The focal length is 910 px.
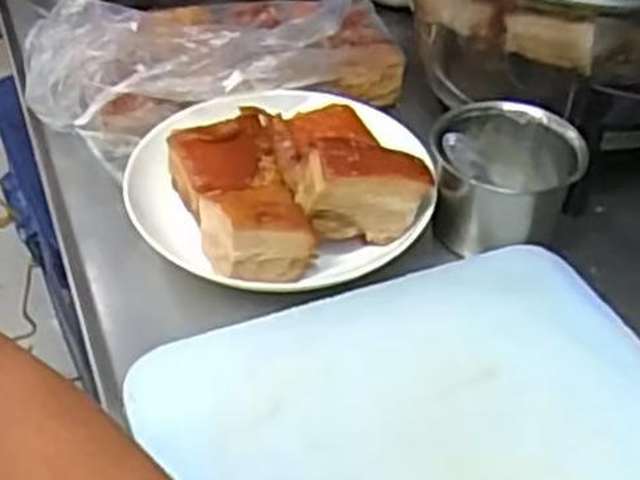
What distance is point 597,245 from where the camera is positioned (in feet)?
2.46

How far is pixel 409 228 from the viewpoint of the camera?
0.71 m

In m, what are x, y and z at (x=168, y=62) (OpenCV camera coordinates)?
(-0.134, -0.157, 0.789)

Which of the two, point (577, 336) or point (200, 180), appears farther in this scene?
point (200, 180)

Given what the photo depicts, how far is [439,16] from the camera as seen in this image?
0.81 m

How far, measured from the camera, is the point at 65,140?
0.81m

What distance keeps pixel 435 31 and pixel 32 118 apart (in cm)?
37.0

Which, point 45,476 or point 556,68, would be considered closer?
point 45,476

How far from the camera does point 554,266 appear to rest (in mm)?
687

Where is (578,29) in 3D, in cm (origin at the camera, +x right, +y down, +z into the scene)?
(19.7, -16.1, 69.4)

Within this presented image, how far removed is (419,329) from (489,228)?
115mm

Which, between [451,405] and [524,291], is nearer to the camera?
[451,405]

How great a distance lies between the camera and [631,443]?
576 mm

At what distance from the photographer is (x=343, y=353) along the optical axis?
24.29 inches

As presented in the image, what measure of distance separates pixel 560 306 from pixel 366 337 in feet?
0.47

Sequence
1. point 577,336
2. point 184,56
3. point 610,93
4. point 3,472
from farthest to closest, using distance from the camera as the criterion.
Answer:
point 184,56 → point 610,93 → point 577,336 → point 3,472

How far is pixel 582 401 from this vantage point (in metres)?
0.60

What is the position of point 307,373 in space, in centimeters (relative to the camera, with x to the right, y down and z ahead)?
(-0.9, 8.7, 60.1)

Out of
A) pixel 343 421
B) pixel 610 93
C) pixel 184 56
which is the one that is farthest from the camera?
pixel 184 56

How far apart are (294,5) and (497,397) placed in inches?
18.93

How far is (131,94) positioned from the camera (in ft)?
2.56

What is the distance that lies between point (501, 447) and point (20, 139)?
929mm

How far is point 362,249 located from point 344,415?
174 millimetres
